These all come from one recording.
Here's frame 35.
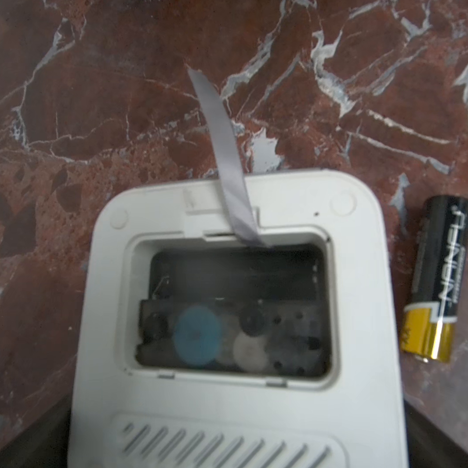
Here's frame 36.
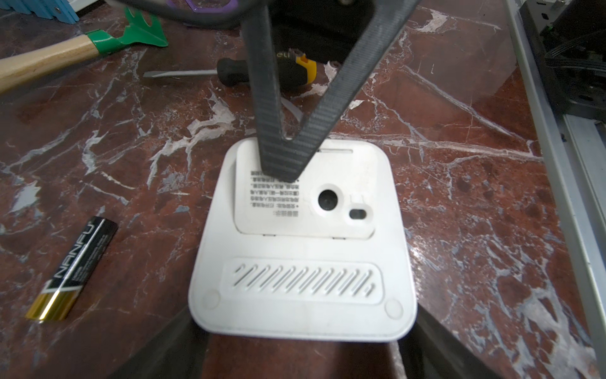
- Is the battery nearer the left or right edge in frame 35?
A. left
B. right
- B. right
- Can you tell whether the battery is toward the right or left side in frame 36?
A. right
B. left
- B. left
